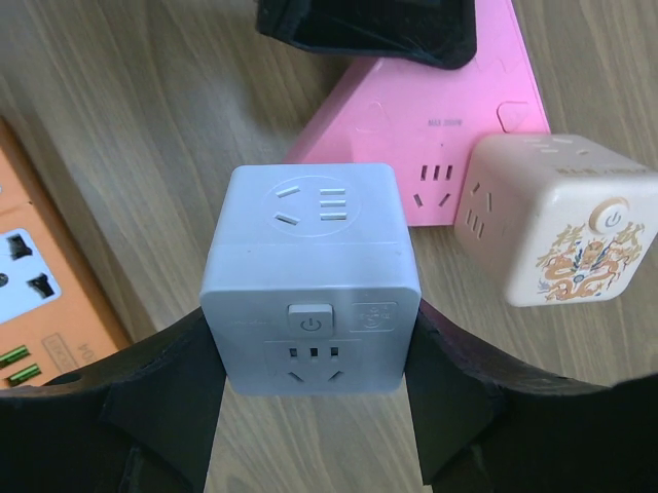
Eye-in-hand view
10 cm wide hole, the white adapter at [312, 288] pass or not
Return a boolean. true
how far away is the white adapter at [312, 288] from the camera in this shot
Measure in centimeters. 10.3 cm
